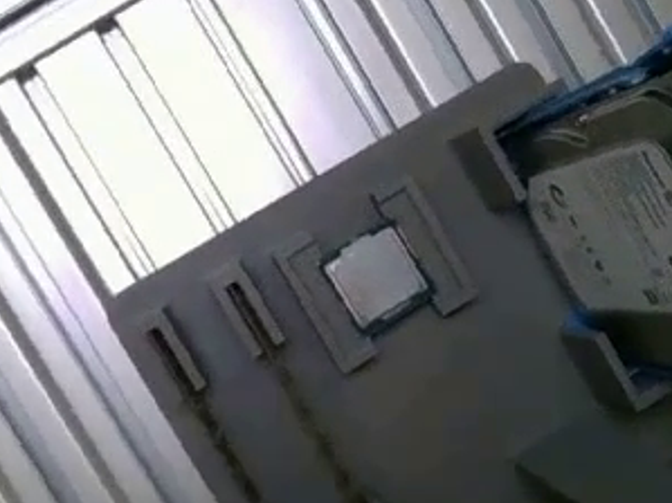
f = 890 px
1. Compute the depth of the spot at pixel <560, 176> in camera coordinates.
Approx. 32.7 cm
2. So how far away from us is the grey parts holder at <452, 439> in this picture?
Approx. 37.5 cm
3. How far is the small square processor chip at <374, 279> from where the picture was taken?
Approx. 36.1 cm
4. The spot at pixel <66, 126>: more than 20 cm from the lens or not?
Yes
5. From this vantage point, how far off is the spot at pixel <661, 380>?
Approx. 34.9 cm
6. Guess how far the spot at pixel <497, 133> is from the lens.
Approx. 35.5 cm
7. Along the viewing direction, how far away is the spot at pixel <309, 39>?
Approx. 37.8 cm
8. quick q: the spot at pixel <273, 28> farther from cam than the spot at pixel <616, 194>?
Yes
